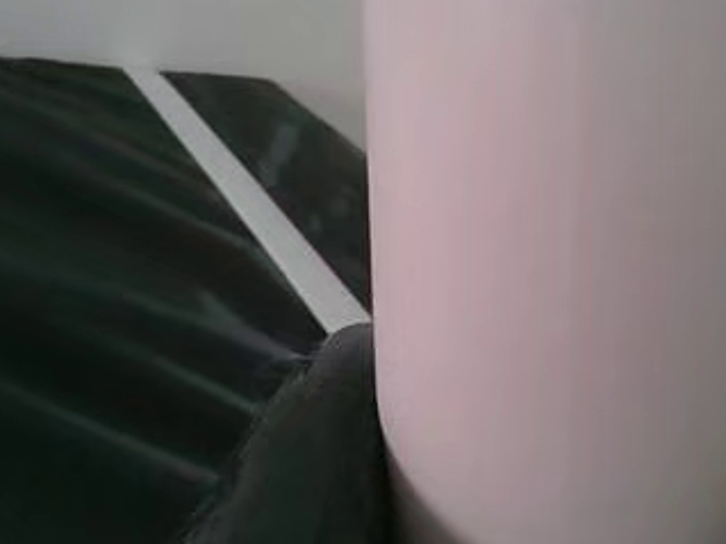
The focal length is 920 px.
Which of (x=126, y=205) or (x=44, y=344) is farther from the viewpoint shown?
(x=126, y=205)

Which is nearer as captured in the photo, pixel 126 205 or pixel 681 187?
pixel 681 187

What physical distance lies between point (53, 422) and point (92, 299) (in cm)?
8.6

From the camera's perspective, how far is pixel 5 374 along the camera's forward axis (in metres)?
0.295

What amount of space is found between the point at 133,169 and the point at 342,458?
439 mm

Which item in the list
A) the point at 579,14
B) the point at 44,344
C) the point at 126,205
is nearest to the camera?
the point at 579,14

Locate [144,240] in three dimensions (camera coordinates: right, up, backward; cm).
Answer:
(-9.3, 1.4, -41.7)

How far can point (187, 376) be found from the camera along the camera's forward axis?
31.5 centimetres

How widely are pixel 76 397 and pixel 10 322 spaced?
0.051 meters

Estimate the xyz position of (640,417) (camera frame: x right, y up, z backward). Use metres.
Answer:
(0.018, -0.010, -0.059)

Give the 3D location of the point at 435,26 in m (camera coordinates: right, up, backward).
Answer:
(0.005, 0.016, -0.060)

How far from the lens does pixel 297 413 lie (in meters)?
0.071

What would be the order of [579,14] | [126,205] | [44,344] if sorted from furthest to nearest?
[126,205]
[44,344]
[579,14]

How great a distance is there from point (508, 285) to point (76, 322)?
11.67 inches

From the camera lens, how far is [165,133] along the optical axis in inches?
20.93

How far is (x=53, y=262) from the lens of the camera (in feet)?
1.237

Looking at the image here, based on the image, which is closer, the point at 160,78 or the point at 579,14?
the point at 579,14

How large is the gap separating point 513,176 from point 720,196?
0.043 ft

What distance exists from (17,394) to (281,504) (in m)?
0.244

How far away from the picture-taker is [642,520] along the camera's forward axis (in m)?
0.060

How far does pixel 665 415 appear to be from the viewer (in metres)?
0.059

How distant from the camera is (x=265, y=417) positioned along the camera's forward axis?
7.3cm

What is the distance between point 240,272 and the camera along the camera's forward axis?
409 mm
